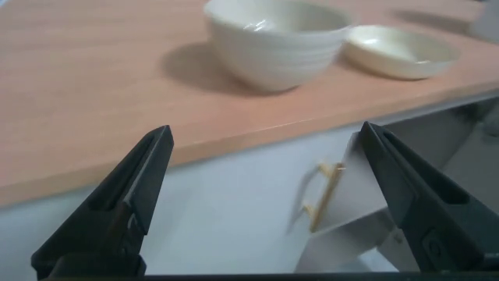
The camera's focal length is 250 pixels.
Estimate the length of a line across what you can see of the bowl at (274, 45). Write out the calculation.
Real size ≈ 11.1 cm
Endpoints: (214, 45), (341, 45)
Apparent size = 341 - 214 = 127 px
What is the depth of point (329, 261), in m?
0.79
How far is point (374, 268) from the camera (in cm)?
92.6
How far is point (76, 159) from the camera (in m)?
0.15
